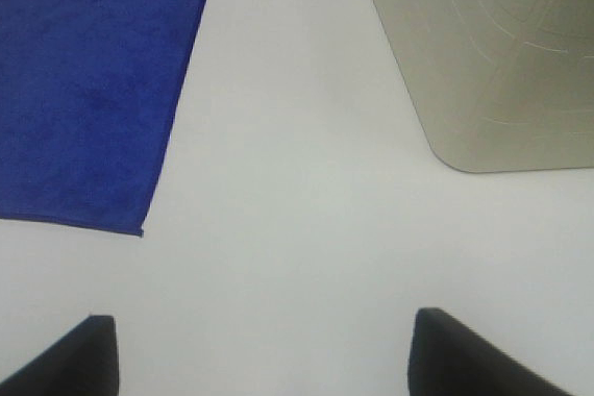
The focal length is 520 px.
What is the lateral distance, with direction, from the gripper tips to the royal-blue rectangular microfibre towel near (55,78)?
=> 17.2 cm left.
wrist camera: gripper needs up or down to point at the royal-blue rectangular microfibre towel?
=> Camera frame says up.
Along the direction of approach, how far does the royal-blue rectangular microfibre towel lie ahead of the tips?
=> The royal-blue rectangular microfibre towel is 37.4 cm ahead.
